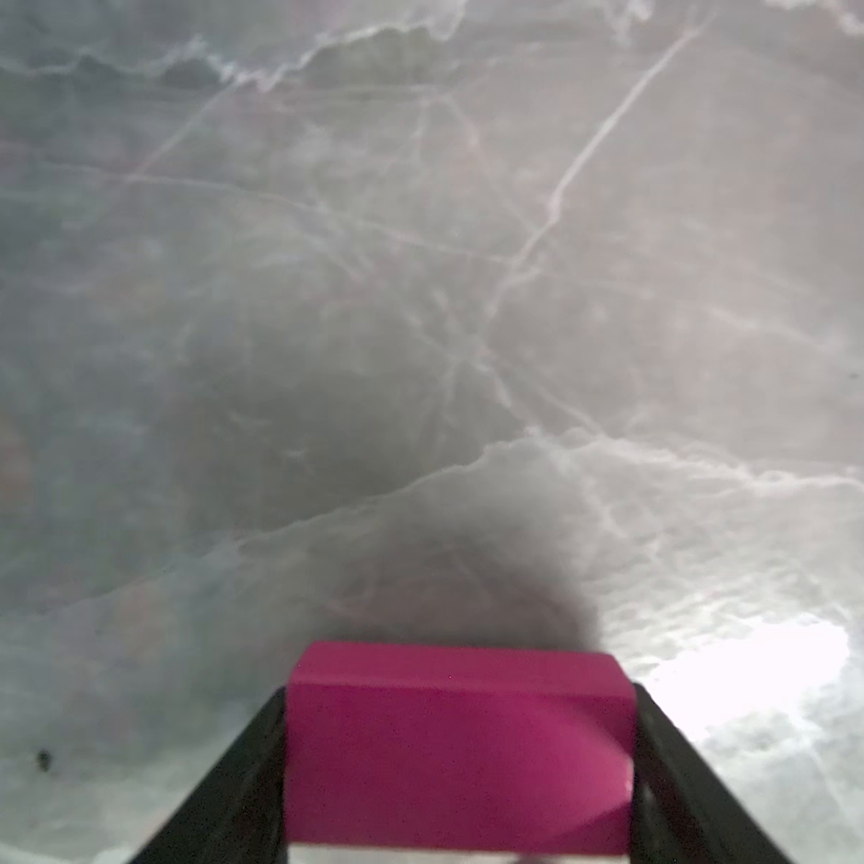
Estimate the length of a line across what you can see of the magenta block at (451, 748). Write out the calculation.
Physical size: about 5.6 cm
Opposite edges: (287, 741), (631, 757)
Size in pixels = sqrt((631 - 287)^2 + (757 - 741)^2) = 344 px
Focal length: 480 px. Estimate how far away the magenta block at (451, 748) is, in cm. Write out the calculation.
Distance = focal length * physical size / size in pixels = 480 * 5.6 / 344 = 7.8 cm
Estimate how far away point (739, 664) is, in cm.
10.4
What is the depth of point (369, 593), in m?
0.102
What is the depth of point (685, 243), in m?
0.098
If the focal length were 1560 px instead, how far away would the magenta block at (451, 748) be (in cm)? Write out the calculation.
Distance = focal length * physical size / size in pixels = 1560 * 5.6 / 344 = 25.4 cm
